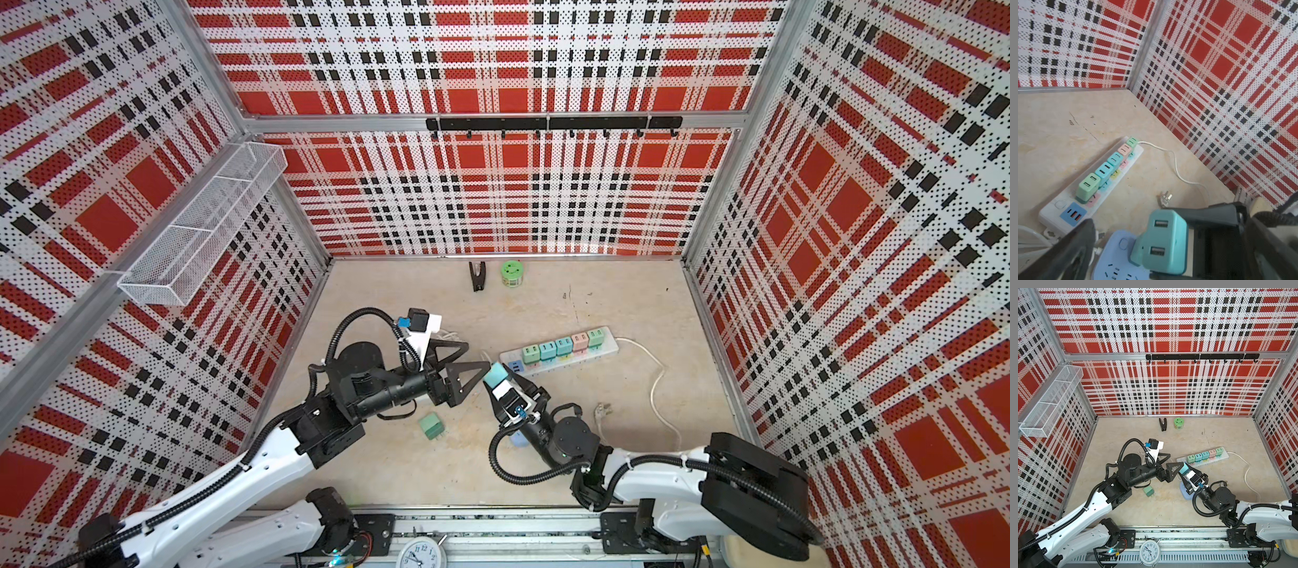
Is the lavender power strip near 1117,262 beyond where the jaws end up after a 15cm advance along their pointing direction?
no
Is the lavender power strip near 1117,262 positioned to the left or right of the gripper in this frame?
left
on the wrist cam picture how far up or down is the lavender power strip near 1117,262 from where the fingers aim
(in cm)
down 23.3cm
